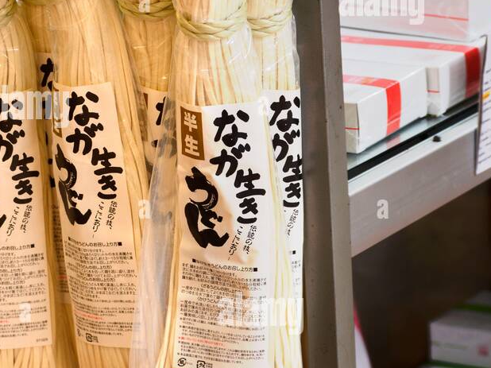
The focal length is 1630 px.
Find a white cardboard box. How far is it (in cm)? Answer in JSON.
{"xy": [428, 56], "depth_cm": 121.2}
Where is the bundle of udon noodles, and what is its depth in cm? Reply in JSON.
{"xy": [214, 190], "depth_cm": 99.4}
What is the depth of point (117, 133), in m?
1.03
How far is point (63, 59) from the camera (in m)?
1.03
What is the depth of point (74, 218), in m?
1.04
